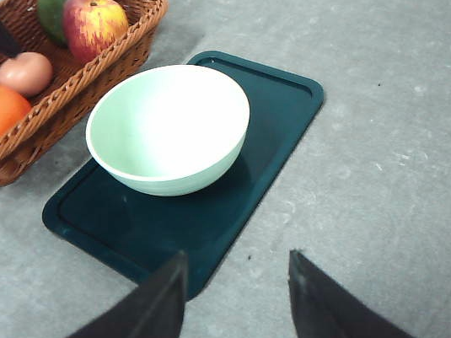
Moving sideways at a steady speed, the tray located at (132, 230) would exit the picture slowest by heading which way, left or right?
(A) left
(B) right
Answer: (B)
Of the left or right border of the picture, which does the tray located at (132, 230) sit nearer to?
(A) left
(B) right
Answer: (A)
